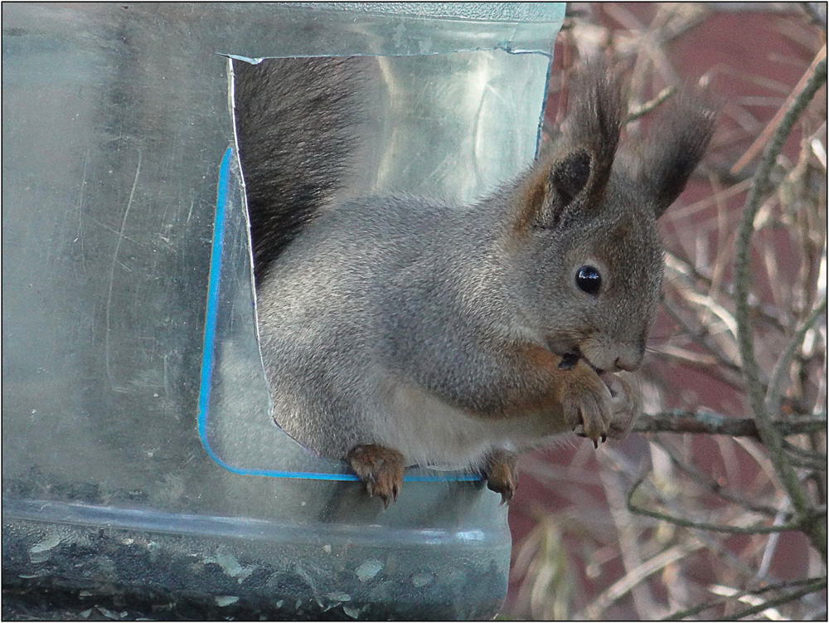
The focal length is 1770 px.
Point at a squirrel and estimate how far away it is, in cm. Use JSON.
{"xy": [453, 280], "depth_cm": 63.8}
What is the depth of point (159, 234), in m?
0.55
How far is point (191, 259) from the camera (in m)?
0.56
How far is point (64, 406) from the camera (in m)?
0.55
